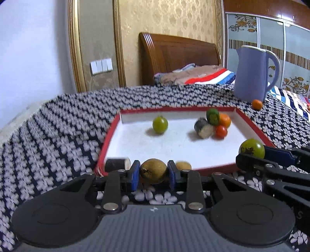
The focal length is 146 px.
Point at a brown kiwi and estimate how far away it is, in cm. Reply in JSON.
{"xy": [153, 170], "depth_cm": 13.6}
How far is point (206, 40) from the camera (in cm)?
197.9
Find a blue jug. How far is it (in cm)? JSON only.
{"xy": [252, 73], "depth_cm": 44.6}
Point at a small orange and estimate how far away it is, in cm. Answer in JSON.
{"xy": [257, 105], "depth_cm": 41.9}
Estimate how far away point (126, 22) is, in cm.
97.0
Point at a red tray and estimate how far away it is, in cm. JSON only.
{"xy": [109, 136], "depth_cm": 27.1}
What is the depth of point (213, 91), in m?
0.587
